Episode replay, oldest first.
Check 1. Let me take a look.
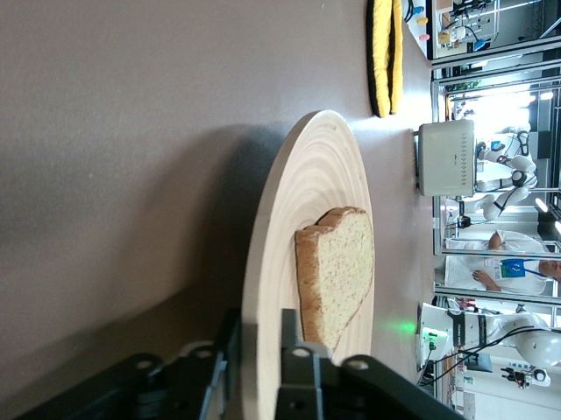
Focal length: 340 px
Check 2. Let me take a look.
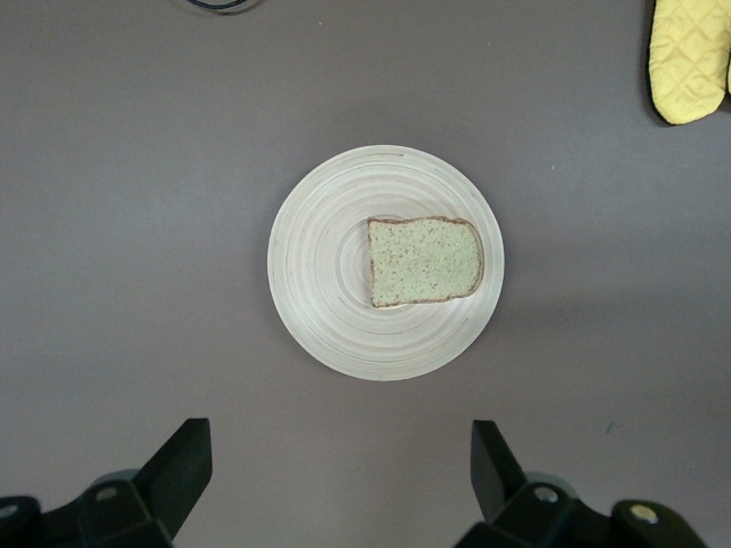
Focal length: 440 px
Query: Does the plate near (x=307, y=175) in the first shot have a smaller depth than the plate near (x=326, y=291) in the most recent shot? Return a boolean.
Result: true
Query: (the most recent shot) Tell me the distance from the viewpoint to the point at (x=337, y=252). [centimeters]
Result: 59.0 centimetres
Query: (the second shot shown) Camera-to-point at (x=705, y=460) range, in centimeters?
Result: 64.0 centimetres
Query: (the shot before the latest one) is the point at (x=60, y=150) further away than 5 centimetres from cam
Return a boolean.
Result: true
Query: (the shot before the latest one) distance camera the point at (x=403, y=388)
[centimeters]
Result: 9.9 centimetres
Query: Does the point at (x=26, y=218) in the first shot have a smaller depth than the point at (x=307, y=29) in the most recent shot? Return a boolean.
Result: true
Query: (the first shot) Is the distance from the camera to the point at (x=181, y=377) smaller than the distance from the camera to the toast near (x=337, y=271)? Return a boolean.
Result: true
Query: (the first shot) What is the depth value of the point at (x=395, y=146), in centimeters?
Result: 79.1 centimetres
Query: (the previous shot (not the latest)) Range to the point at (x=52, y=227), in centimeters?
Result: 12.7 centimetres
